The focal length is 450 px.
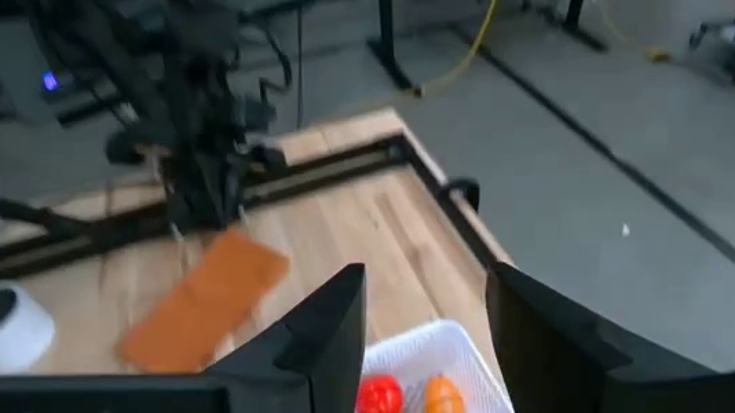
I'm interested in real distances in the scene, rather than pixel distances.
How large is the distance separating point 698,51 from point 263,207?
3.333 metres

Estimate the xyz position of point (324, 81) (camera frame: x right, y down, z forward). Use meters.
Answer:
(-0.269, -0.785, 2.835)

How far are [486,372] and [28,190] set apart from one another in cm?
246.1

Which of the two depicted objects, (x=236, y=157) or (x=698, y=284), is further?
(x=698, y=284)

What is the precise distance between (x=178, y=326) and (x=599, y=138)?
2.269 meters

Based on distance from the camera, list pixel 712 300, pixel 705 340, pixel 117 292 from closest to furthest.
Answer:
pixel 117 292 < pixel 705 340 < pixel 712 300

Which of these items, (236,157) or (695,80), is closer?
(236,157)

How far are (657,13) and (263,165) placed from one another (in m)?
3.894

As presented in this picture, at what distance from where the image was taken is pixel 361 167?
0.830 metres

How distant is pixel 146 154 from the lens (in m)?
0.449

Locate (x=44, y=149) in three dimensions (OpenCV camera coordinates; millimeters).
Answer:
(-1703, -302, 2431)

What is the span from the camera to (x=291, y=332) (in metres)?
0.071

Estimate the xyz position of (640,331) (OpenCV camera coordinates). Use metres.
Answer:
(0.937, 0.428, 1.480)

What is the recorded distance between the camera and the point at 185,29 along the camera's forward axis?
0.442m

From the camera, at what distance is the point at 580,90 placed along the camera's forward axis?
2.608 metres

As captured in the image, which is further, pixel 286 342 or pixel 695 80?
pixel 695 80

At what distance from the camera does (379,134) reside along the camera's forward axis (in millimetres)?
903

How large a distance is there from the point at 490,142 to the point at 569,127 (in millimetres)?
460

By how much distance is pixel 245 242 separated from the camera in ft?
2.303

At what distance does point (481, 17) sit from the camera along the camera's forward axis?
11.235ft

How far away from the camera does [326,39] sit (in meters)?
3.277

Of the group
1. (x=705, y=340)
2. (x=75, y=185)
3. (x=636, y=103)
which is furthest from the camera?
(x=636, y=103)

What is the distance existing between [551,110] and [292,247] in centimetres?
218.9
